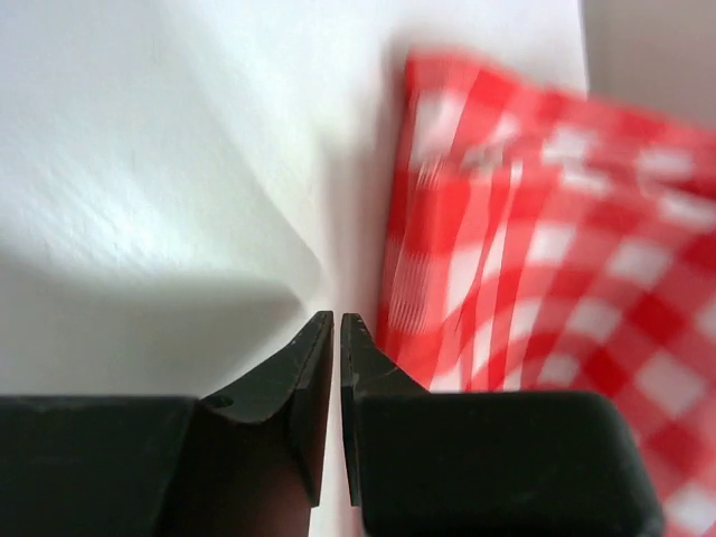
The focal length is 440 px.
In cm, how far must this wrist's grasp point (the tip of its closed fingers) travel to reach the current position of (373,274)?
4.2

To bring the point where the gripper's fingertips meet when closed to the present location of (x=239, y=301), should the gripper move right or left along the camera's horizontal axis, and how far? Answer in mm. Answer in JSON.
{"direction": "left", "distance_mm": 33}

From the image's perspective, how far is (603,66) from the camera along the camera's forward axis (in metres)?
0.369

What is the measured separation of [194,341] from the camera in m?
0.129

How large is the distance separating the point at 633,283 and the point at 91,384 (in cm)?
25.2

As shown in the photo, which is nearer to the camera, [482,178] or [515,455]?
[515,455]

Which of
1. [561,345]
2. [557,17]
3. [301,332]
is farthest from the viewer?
[557,17]

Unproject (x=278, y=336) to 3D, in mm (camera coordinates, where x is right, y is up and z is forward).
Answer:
(-29, -21, 153)

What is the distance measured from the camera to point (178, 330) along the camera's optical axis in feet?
0.411

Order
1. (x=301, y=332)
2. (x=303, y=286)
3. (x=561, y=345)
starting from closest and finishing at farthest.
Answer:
(x=301, y=332) → (x=303, y=286) → (x=561, y=345)

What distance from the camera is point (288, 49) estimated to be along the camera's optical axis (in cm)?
13.7

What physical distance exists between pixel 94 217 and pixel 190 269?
28 mm

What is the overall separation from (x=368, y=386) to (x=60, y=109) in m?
0.090

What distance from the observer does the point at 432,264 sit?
0.508 feet

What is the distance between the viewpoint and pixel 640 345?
0.237m

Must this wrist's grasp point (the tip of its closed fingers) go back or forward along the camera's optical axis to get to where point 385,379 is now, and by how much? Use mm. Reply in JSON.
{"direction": "back", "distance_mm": 62}

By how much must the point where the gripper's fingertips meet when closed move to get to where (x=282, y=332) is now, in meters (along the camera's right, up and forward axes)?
(-0.022, -0.004, 0.005)

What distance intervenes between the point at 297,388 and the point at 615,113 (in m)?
0.221

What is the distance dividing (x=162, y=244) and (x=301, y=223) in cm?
4.9

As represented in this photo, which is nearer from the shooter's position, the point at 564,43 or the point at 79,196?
the point at 79,196

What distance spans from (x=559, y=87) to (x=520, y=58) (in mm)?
70

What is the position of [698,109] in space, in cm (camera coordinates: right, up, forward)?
(27.8, 13.7, 35.7)

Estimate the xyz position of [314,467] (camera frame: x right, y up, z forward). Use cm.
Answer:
(-1.1, -4.6, 10.4)

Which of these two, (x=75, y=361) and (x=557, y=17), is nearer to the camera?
(x=75, y=361)

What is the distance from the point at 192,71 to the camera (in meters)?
0.116

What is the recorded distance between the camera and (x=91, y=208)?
10.4 cm

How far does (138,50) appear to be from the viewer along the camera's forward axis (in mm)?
106
